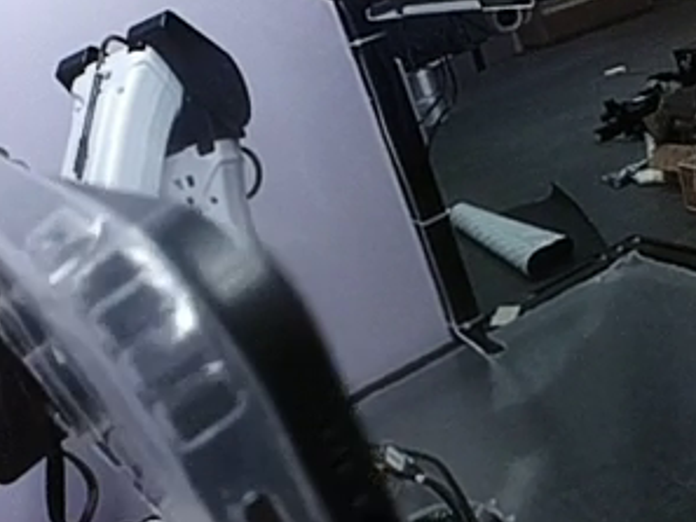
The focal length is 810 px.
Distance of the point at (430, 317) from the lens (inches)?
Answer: 35.5in
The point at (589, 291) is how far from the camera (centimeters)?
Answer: 91.6cm
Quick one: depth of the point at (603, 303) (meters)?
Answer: 0.873m
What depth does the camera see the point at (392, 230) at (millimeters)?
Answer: 867mm
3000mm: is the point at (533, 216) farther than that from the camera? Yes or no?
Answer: yes
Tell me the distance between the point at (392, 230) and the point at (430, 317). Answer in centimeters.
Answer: 11.1cm
